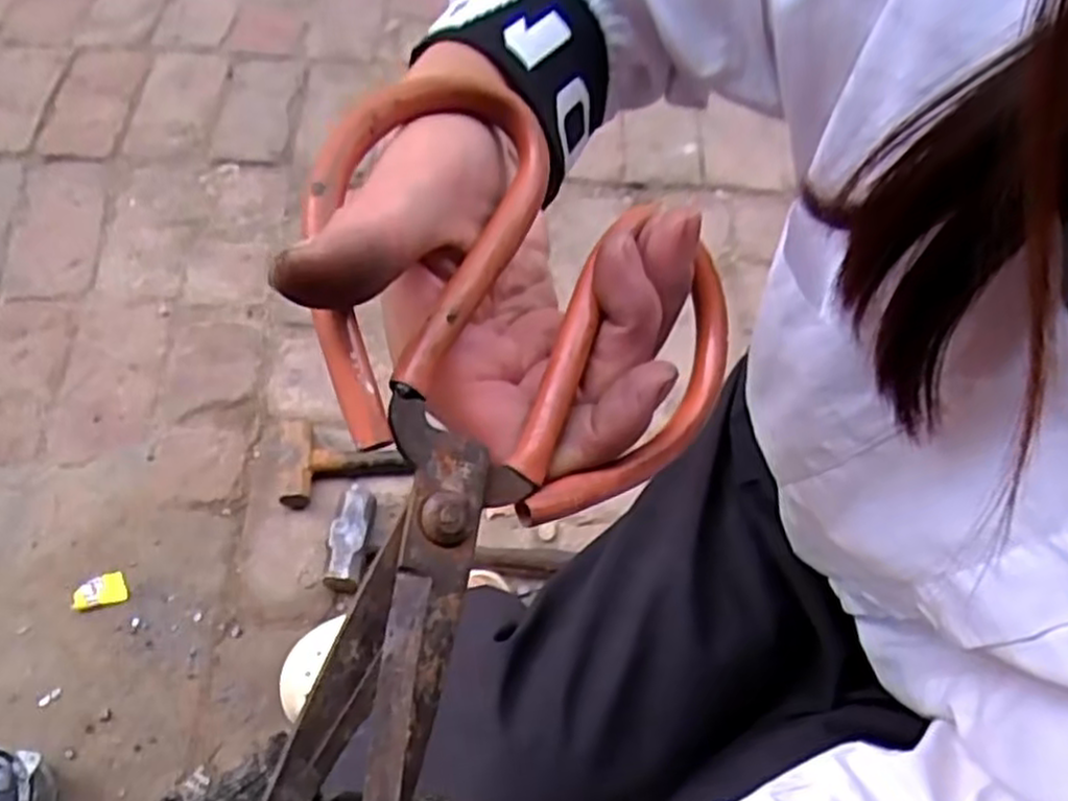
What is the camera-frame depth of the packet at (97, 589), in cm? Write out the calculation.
Opposite edges: (72, 599), (128, 586)
Physical size across the view ≈ 6.2 cm
Size in the image = √((128 − 72)² + (599 − 586)²) = 57 px
Focal length ≈ 800 px
Distance = focal length × physical size / size in the image = 800 × 6.2 / 57 = 87.0 cm
